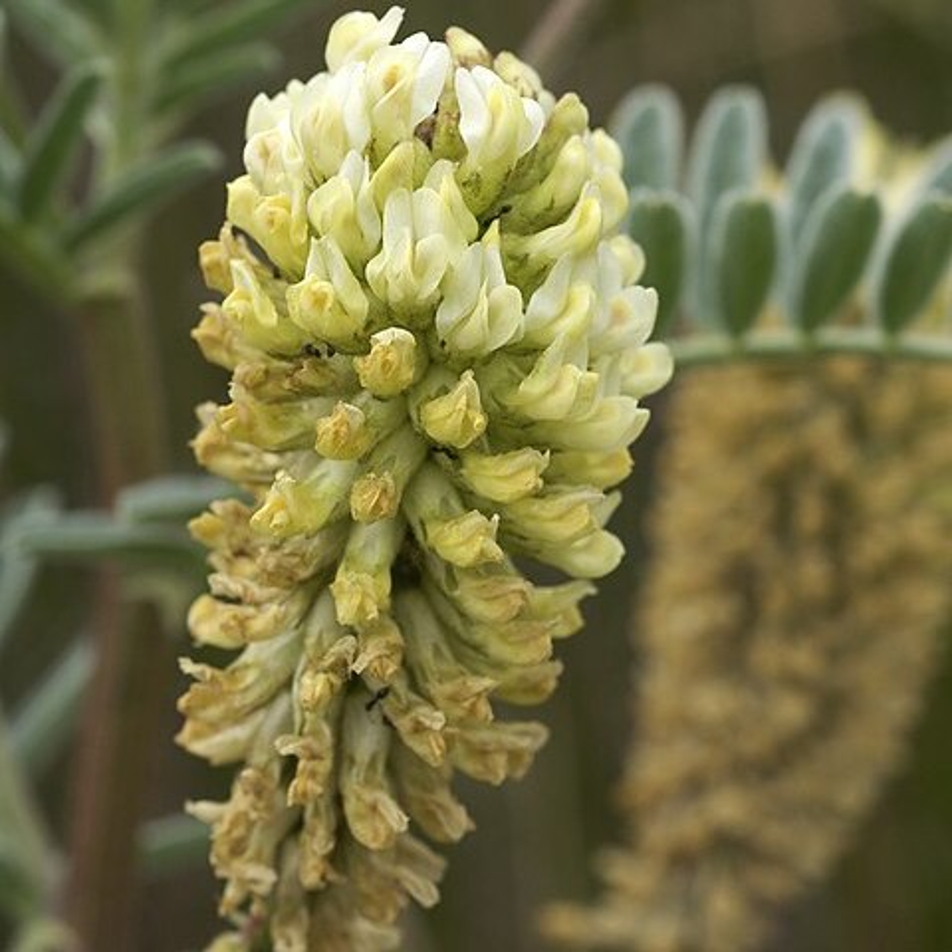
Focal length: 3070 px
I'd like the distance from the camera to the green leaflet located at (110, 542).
Approximately 26.8 cm.

